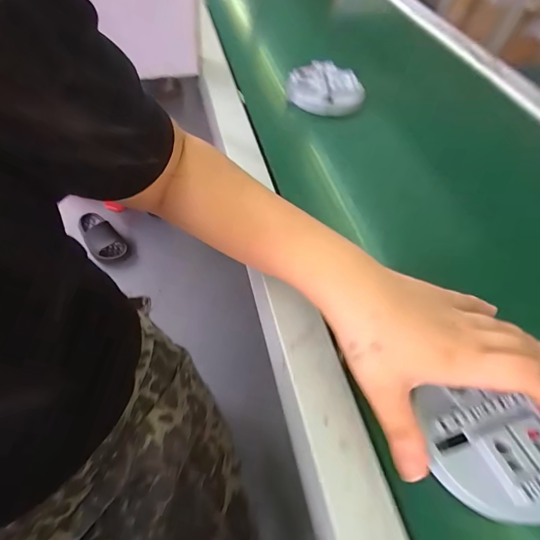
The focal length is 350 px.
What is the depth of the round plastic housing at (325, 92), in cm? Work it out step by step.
Opposite edges: (285, 89), (364, 89)
Physical size ≈ 11.6 cm
Apparent size = 364 - 285 = 79 px
Depth = focal length * physical size / apparent size = 350 * 11.6 / 79 = 51.4 cm
